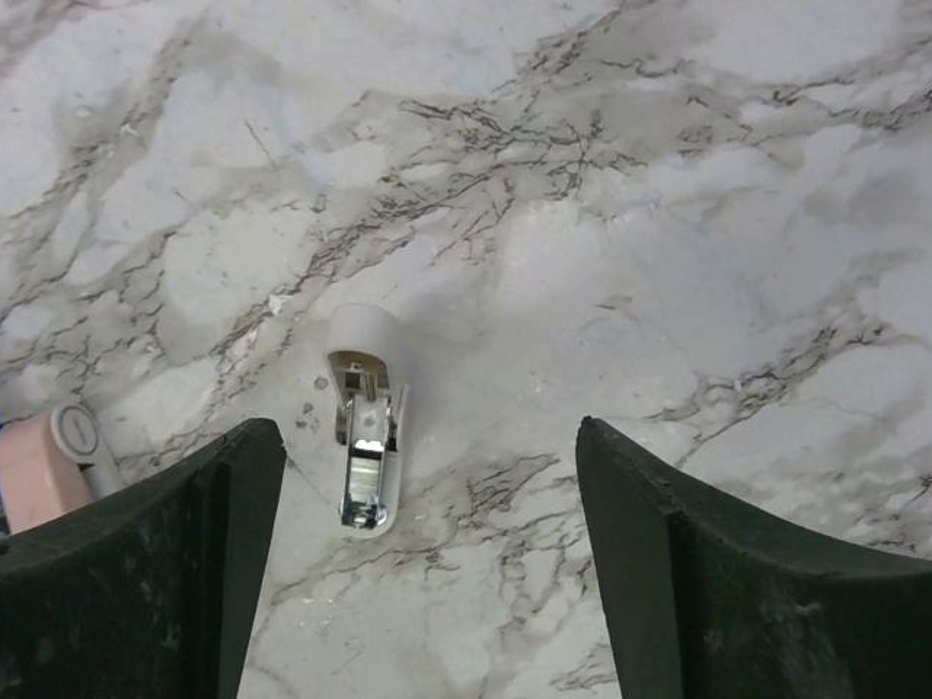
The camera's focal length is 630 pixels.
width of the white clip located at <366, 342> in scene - 26 mm
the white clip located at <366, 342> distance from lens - 187 mm
